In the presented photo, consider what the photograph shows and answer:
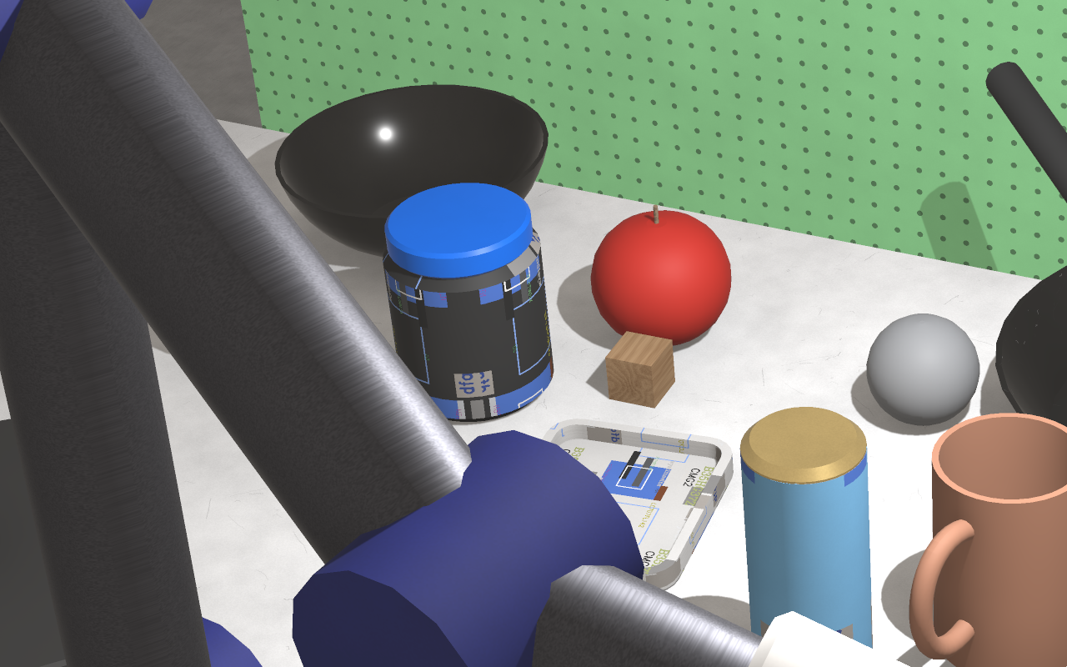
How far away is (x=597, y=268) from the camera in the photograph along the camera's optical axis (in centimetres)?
137.0

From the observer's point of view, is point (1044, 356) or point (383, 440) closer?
point (383, 440)

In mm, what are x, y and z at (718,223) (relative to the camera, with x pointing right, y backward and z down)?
(108, -1496, -64)

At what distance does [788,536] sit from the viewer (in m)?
1.074

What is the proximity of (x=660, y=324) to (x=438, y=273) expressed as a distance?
0.132 meters

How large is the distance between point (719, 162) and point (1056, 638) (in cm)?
83.9

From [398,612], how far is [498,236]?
0.710 meters

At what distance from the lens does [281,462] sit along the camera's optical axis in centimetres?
63.8

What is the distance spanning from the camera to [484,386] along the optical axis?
1.329 m

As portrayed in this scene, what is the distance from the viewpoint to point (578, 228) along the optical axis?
1507 mm

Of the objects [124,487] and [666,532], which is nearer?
[124,487]

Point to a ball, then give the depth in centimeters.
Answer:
(923,369), 127.0 centimeters

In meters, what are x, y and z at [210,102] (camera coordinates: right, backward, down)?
(-0.478, -3.799, -0.341)

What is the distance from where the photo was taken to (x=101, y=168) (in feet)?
2.177

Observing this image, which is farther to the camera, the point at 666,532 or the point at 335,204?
the point at 335,204

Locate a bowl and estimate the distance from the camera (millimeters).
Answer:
(405, 154), 1563 millimeters

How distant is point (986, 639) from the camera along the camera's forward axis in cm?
112.8

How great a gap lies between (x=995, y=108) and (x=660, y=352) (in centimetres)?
53.2

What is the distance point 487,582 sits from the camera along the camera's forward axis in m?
0.605
